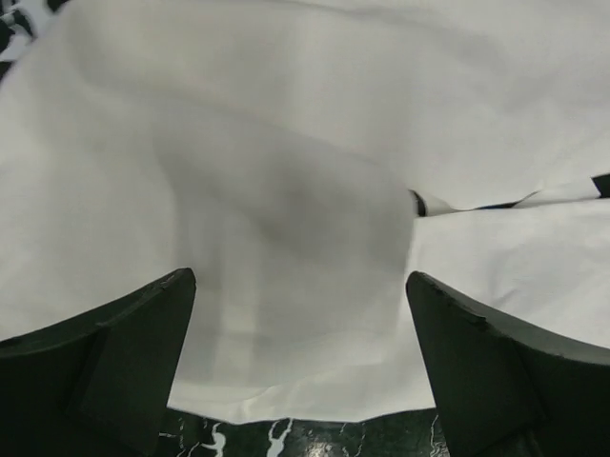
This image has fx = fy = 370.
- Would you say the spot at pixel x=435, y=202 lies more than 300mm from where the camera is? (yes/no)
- No.
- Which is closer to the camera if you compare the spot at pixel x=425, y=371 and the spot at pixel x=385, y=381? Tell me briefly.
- Going with the spot at pixel x=425, y=371.
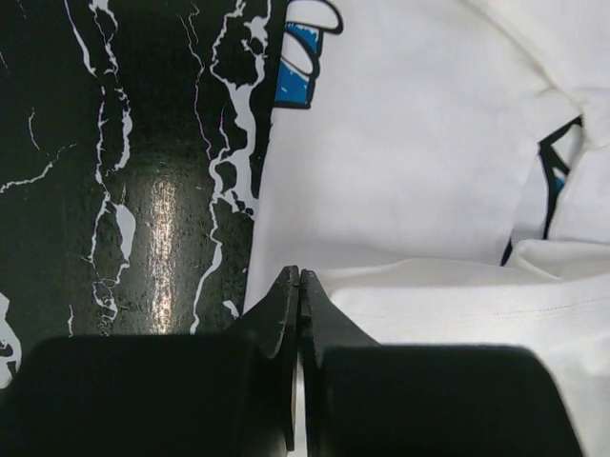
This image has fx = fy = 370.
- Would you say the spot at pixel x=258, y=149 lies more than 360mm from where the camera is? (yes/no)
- No.
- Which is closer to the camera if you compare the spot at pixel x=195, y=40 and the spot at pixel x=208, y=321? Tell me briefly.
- Going with the spot at pixel x=195, y=40.
